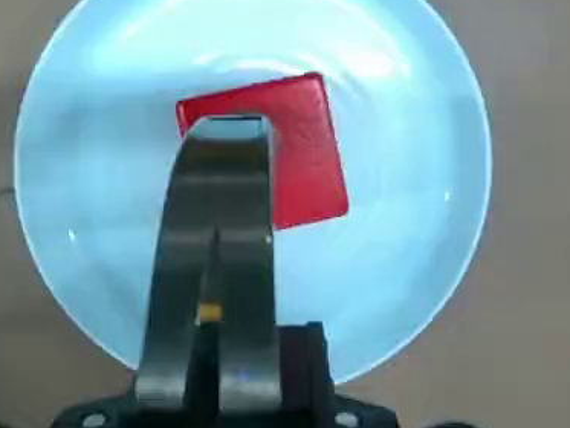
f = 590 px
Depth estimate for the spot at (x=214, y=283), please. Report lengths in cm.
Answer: I'd estimate 11.8 cm.
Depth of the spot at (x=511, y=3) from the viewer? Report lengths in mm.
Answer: About 249 mm.
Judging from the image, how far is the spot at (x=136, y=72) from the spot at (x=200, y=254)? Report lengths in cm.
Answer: Best guess: 14.2 cm.
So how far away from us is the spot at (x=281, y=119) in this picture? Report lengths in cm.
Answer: 20.2 cm from the camera.
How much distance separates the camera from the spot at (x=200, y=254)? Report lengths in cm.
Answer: Approximately 12.1 cm.
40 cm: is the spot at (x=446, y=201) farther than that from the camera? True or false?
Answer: false
